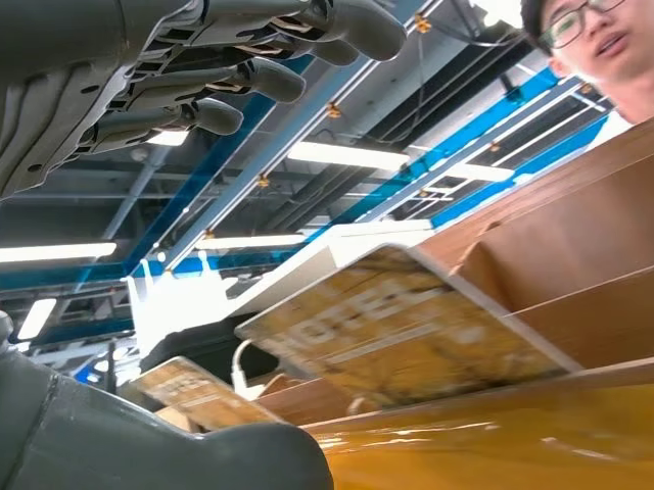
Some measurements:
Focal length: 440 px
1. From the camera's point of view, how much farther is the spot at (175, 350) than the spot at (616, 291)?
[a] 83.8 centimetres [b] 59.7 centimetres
[b]
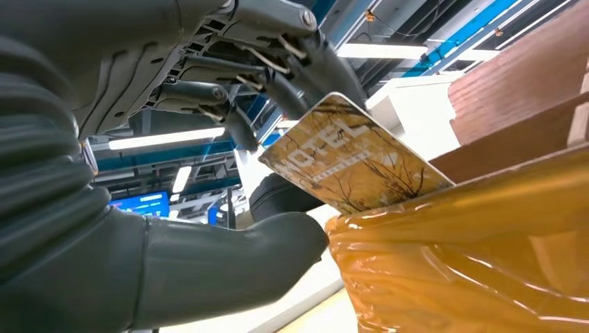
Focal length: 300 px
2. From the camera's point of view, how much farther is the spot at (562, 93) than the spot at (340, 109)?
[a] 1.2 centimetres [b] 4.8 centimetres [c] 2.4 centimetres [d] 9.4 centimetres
[d]
